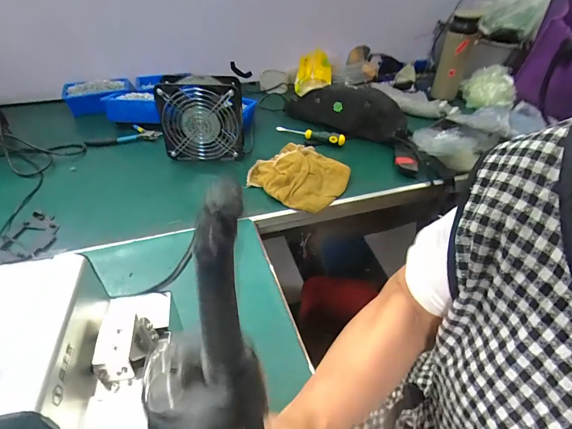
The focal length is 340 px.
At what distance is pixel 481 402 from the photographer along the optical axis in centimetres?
24.6

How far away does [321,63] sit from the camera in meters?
0.940

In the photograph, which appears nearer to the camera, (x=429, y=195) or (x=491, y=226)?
(x=491, y=226)

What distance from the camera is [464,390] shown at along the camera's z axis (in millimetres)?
262

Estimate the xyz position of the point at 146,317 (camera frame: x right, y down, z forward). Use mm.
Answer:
(-125, 92, 301)

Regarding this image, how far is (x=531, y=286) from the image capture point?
0.708ft

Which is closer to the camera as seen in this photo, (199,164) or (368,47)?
(199,164)

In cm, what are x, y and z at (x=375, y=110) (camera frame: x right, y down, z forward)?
(20.0, -23.2, 75.3)

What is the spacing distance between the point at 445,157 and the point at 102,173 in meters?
0.672

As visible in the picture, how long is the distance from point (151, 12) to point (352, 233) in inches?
47.25

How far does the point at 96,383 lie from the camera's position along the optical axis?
260 mm

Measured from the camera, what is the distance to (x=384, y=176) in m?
0.635

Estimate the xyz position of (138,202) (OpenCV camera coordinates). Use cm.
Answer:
(-30.1, -2.5, 68.4)

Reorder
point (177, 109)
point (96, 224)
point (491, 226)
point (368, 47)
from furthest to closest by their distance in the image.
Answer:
point (368, 47), point (96, 224), point (177, 109), point (491, 226)

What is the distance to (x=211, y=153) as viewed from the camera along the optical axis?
67.8cm

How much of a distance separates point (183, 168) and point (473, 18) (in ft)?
2.514

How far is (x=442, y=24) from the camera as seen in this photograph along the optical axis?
1.055 meters

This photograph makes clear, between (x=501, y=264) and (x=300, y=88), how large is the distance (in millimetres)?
801

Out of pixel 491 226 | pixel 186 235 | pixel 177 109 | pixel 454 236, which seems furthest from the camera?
pixel 177 109

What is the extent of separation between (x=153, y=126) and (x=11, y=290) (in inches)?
24.24

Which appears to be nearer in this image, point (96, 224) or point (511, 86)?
point (96, 224)

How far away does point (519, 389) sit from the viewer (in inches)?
8.66

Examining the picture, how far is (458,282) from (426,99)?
0.739 metres
